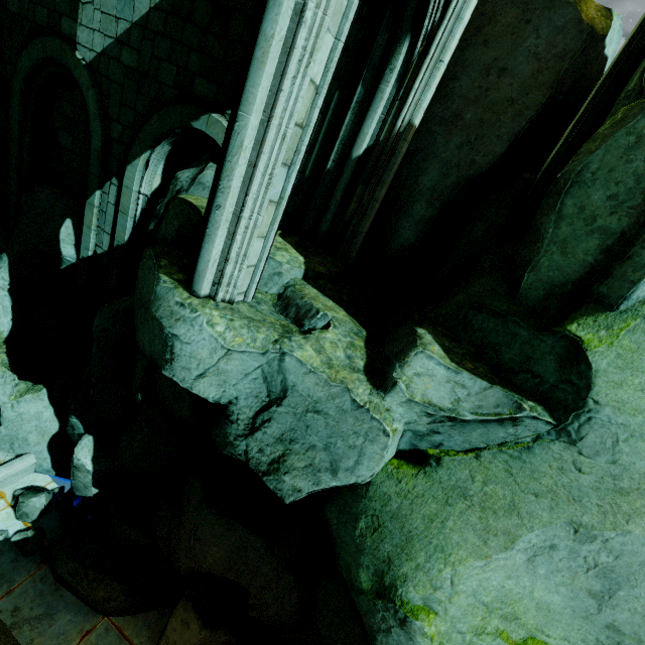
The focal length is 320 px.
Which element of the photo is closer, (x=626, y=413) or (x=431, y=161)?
(x=626, y=413)

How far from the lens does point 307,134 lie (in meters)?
3.53

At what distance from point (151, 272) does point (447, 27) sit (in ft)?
18.3

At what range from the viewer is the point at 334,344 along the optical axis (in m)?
4.04

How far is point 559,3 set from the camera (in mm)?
4969

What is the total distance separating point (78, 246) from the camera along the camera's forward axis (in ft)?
31.9

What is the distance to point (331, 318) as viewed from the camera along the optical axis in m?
4.38

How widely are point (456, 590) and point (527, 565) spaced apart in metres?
0.72

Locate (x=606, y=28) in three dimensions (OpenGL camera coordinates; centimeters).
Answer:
(441, 456, -501)

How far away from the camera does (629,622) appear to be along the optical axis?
2.88 metres

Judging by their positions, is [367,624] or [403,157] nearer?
[367,624]

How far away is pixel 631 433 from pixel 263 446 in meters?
3.74

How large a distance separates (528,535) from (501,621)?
88cm

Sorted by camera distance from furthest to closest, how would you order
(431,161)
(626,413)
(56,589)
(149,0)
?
(56,589), (149,0), (431,161), (626,413)

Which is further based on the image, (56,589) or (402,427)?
(56,589)

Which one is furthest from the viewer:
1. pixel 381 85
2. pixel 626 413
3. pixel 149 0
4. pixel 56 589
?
pixel 56 589

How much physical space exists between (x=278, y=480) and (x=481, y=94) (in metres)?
6.76

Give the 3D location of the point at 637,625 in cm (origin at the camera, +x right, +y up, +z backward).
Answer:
(280, -269, -287)

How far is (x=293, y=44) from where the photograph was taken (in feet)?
9.33

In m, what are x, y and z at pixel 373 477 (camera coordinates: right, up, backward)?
(0.58, -1.75, -3.66)

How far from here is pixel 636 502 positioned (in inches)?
111

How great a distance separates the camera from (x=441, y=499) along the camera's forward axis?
3.30m

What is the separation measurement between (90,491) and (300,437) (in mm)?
8109
